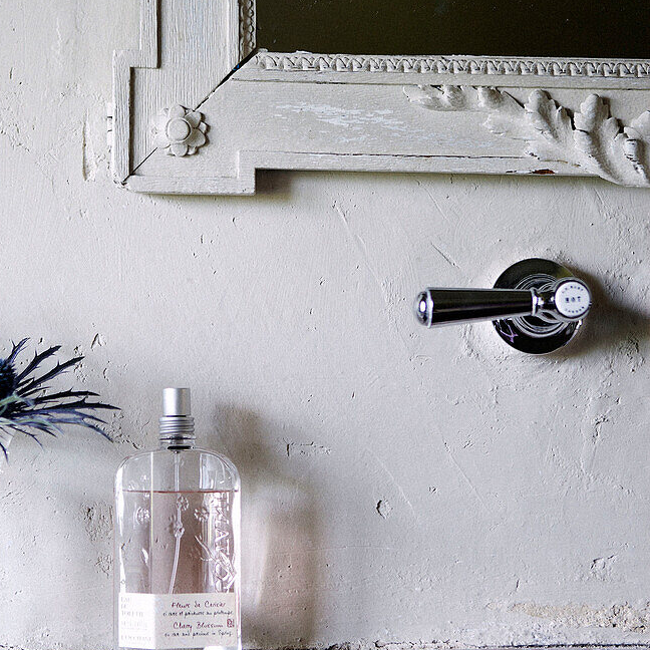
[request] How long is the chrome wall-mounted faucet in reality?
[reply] ~10.3 centimeters.
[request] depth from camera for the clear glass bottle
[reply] ~74.6 centimeters.
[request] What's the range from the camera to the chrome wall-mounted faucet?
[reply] ~76.7 centimeters.
